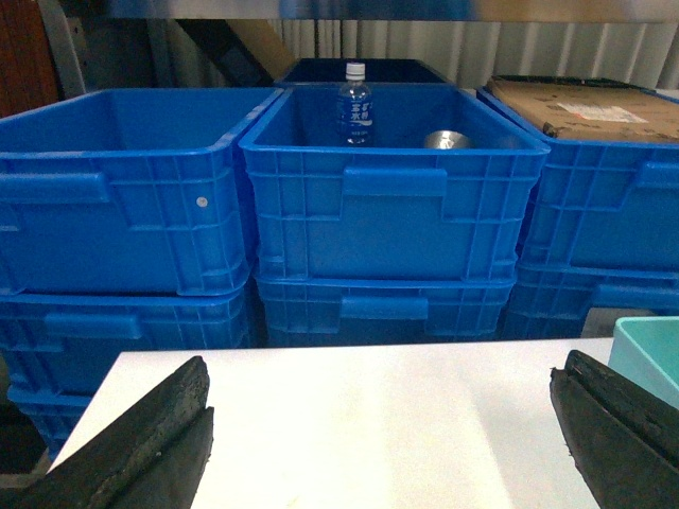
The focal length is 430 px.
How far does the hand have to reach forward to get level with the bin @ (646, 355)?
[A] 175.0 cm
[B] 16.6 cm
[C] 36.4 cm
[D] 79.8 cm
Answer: B
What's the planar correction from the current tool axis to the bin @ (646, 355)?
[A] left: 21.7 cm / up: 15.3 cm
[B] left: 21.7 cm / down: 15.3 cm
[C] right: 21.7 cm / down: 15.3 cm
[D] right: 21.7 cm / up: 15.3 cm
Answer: C
